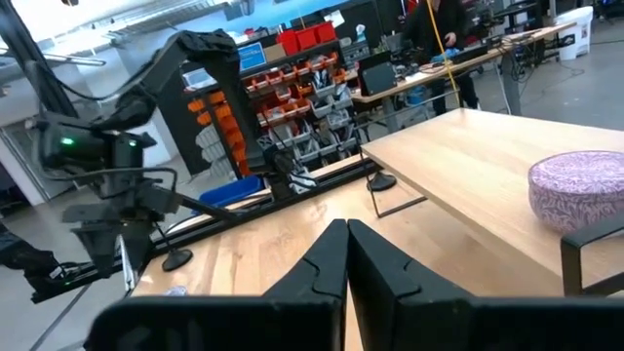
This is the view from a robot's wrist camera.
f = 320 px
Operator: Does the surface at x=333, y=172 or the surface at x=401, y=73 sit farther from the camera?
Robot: surface at x=401, y=73
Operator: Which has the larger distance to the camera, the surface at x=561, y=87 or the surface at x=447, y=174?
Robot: surface at x=561, y=87
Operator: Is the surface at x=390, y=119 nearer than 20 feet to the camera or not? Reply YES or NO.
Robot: YES
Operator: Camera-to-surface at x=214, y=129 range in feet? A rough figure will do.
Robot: 9
